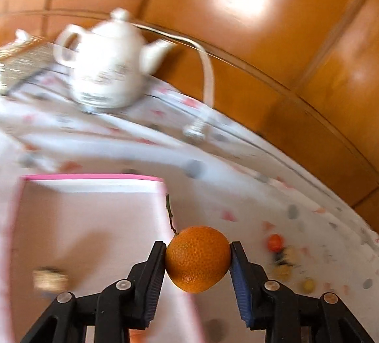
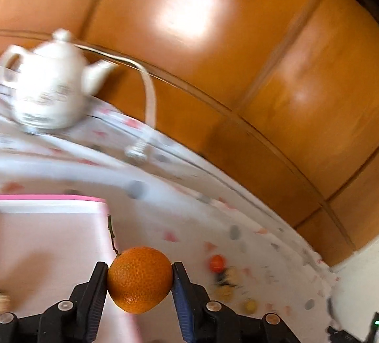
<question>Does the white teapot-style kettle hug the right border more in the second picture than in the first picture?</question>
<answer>no</answer>
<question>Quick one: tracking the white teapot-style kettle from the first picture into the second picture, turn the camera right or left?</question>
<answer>left</answer>
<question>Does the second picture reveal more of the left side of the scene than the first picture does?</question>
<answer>no</answer>
